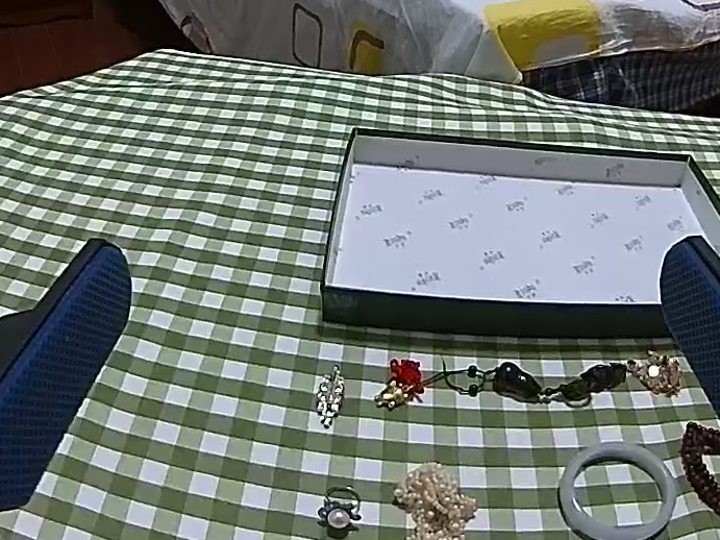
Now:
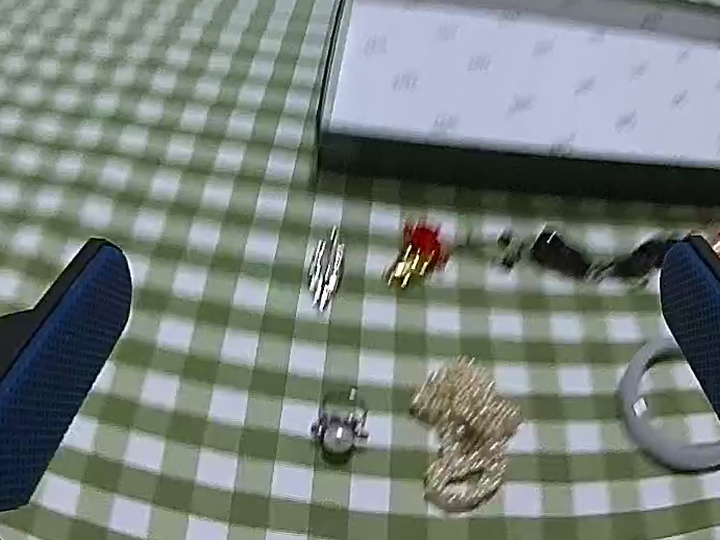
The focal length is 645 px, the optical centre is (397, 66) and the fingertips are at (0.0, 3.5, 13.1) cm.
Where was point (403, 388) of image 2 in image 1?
[389, 483]
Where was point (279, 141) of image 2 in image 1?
[292, 294]
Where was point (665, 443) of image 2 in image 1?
[595, 525]
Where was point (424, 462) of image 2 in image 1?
[403, 537]
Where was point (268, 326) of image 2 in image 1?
[285, 440]
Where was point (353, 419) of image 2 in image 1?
[350, 505]
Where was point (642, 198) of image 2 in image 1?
[589, 335]
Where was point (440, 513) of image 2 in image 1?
out of view
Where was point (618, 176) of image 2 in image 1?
[572, 316]
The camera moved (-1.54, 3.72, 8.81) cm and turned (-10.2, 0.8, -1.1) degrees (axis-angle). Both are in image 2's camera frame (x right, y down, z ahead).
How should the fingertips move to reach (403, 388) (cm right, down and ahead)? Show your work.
In image 1: (389, 483)
Lens distortion: too large to triangulate
Estimated depth ≈ 23.9 cm
Right of the camera ≈ 0.2 cm
Down from the camera ≈ 13.1 cm
From the fingertips = (right, down, depth) - fingertips = (0.2, 13.1, 23.9) - (0.0, 3.5, 13.1) = (0.2, 9.6, 10.8) cm
Between the fingers? no
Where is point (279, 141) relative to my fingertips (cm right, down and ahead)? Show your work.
In image 1: (292, 294)
Lens distortion: too large to triangulate
Estimated depth ≈ 35.7 cm
Right of the camera ≈ -6.7 cm
Down from the camera ≈ 4.2 cm
From the fingertips = (right, down, depth) - fingertips = (-6.7, 4.2, 35.7) - (0.0, 3.5, 13.1) = (-6.7, 0.7, 22.6) cm
Between the fingers? no
